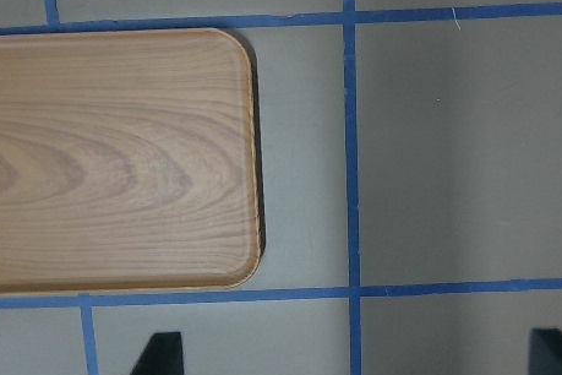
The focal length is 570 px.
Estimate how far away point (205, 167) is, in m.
0.481
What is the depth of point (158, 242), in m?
0.494
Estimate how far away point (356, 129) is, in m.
0.478
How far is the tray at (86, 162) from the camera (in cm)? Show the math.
Real span ≈ 22.3 cm
Edge pixels: (81, 35), (88, 290)
Span in the image = √((88 - 81)² + (290 - 35)²) = 255 px
Depth = focal length × real span / span in the image = 570 × 22.3 / 255 = 49.8 cm
